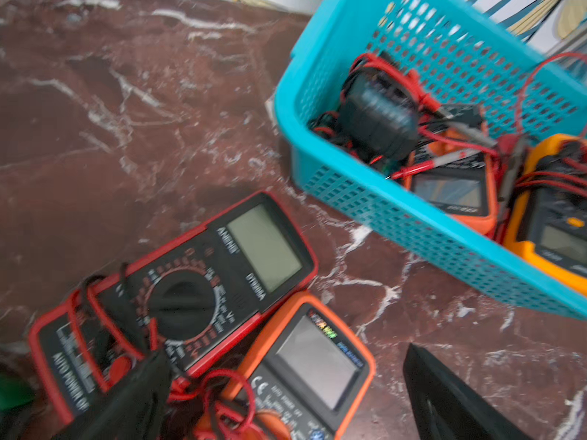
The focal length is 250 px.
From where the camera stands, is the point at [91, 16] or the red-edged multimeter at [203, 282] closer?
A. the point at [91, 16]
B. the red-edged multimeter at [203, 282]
B
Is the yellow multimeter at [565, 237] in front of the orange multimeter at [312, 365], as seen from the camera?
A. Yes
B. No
B
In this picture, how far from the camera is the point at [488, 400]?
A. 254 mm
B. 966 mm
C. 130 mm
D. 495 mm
A
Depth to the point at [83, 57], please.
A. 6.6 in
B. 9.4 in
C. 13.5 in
B
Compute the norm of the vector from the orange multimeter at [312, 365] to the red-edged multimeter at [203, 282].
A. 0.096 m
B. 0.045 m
A
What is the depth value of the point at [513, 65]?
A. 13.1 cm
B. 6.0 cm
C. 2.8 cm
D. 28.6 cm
D
